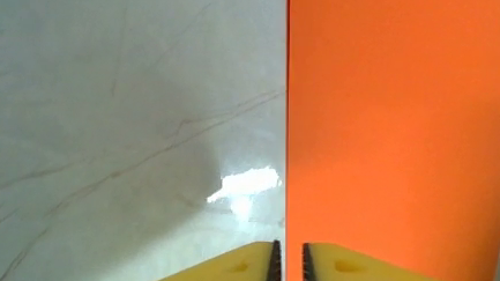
the paper at [422, 46] left-right relation to gripper: Right
the paper at [422, 46] approach depth from the fingertips: 5.3 centimetres
EE vertical move in image to aim at the paper at [422, 46]: Up
